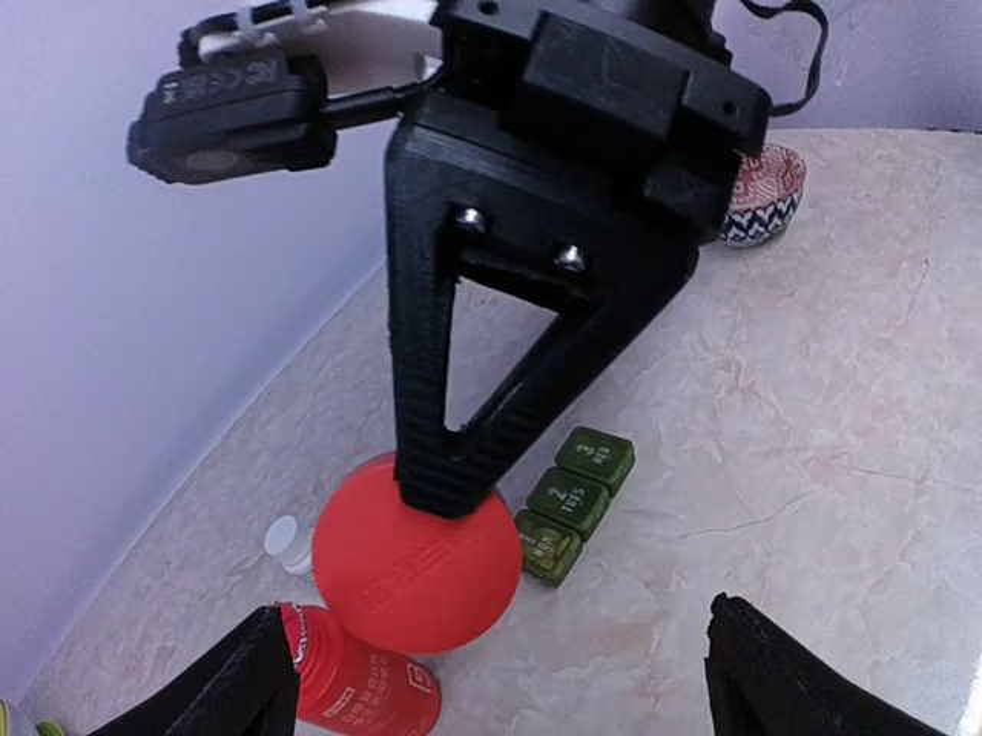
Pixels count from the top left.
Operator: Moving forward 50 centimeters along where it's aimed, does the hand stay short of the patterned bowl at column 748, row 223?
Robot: Nope.
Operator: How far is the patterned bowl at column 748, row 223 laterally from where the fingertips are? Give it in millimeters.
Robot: Roughly 184 millimeters to the right for the patterned bowl at column 748, row 223.
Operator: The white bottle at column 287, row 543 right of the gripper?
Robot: Nope.
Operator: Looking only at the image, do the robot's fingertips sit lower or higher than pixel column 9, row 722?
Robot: In the image, the robot's fingertips appear higher than pixel column 9, row 722.
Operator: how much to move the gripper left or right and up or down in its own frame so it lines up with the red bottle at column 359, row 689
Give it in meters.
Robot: The alignment correction needed for the red bottle at column 359, row 689 in the gripper frame is 0.057 meters to the left and 0.122 meters down.
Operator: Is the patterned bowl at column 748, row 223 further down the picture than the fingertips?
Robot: Nope.
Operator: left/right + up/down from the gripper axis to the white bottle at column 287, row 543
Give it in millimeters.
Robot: The in-plane displacement from the gripper axis to the white bottle at column 287, row 543 amounts to 123 millimeters to the left and 138 millimeters down.
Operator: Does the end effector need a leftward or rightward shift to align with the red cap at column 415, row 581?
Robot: The answer is left.
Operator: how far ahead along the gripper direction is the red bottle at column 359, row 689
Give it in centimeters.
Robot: It's 5.6 centimeters.
